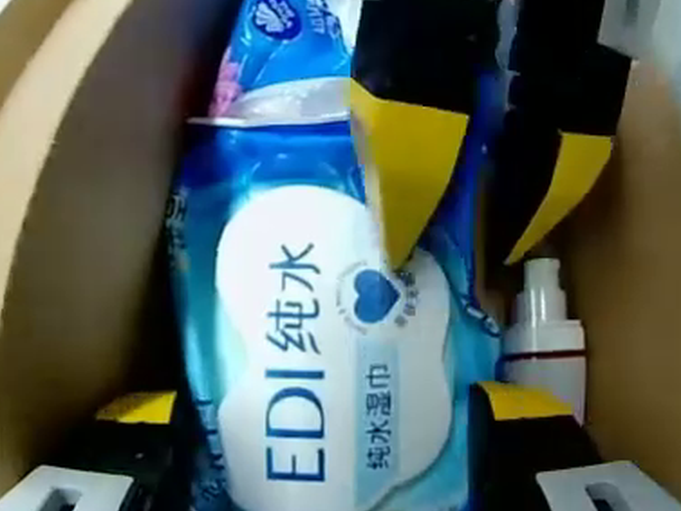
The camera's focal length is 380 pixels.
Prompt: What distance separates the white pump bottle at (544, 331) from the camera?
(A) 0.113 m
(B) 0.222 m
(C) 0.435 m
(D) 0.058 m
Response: A

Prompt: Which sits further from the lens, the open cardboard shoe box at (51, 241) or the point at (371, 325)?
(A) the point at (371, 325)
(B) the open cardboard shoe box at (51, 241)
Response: A

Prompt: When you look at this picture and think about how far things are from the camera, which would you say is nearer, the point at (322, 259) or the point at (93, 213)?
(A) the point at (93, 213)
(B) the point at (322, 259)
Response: A

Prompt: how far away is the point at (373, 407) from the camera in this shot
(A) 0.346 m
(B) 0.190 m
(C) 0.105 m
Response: C

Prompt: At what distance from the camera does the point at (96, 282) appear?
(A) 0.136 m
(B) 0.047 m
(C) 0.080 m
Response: C

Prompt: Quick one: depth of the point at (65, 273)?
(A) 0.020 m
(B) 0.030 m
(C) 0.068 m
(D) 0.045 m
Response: C

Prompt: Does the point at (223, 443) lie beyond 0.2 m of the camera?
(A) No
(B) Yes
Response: A

